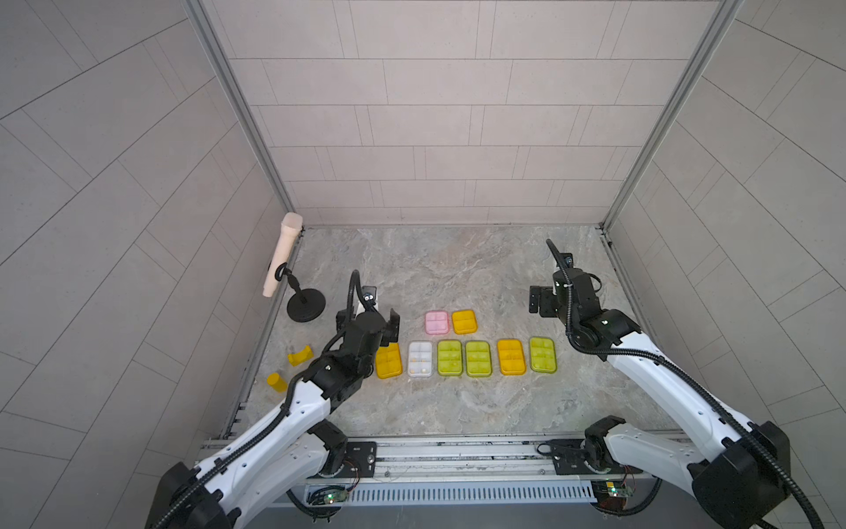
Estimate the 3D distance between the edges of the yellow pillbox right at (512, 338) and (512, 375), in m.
0.10
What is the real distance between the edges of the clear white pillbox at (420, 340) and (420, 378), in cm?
10.0
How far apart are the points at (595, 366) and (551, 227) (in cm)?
53.3
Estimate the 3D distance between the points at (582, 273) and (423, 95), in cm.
63.7
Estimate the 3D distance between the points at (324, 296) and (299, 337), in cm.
14.1
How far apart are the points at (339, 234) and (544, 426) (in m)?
0.90
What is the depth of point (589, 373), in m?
0.87
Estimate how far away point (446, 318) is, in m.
0.97
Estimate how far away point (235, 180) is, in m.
0.91
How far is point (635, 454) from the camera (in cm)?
56.8
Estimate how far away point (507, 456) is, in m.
0.76
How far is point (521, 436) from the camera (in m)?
0.79
